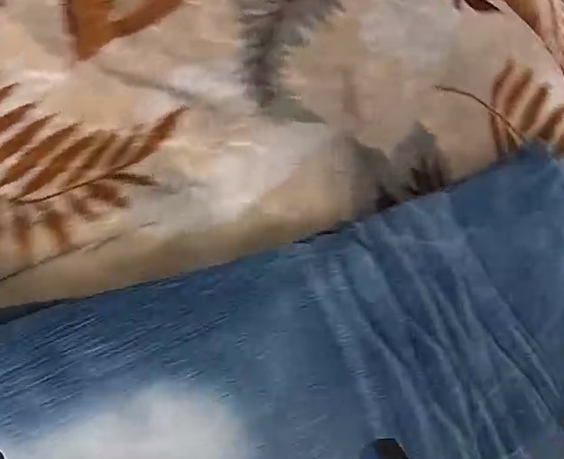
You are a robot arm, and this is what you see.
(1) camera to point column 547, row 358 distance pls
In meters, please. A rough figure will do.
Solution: 0.28
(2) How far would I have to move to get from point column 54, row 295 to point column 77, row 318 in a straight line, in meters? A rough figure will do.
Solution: 0.04
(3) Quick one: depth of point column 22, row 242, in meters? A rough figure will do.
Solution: 0.24
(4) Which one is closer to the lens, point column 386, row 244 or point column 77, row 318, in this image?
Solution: point column 77, row 318
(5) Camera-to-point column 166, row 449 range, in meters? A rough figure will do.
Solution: 0.20
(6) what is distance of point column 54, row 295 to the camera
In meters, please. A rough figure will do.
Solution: 0.24
